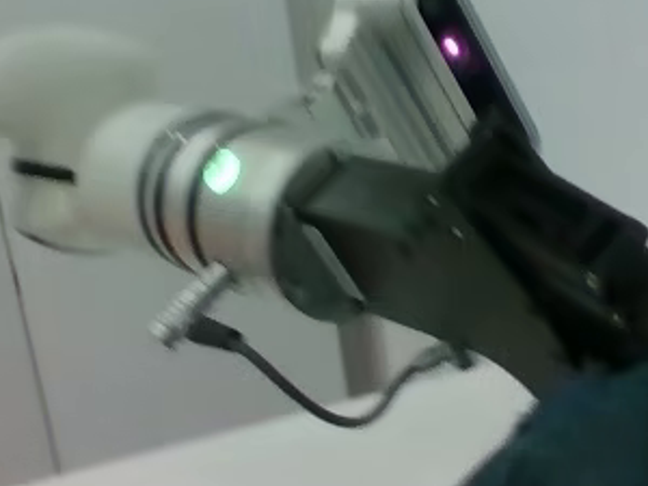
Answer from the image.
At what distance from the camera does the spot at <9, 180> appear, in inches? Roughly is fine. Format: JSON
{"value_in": 20}
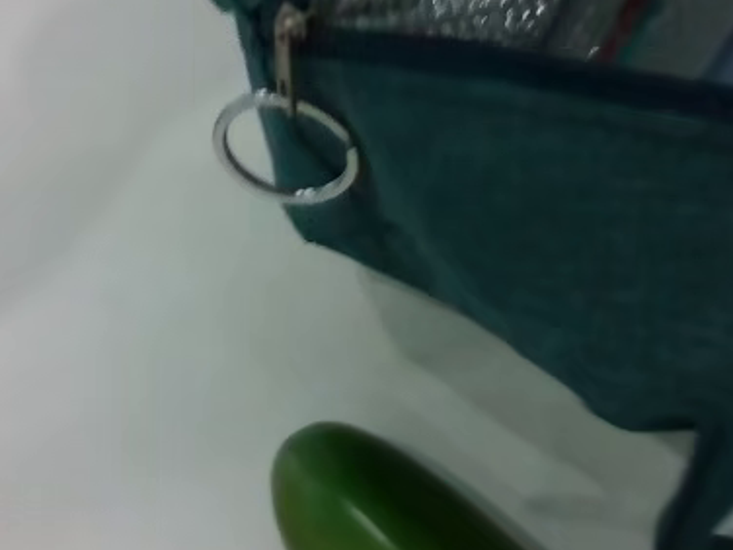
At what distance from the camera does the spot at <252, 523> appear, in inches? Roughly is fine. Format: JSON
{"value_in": 13}
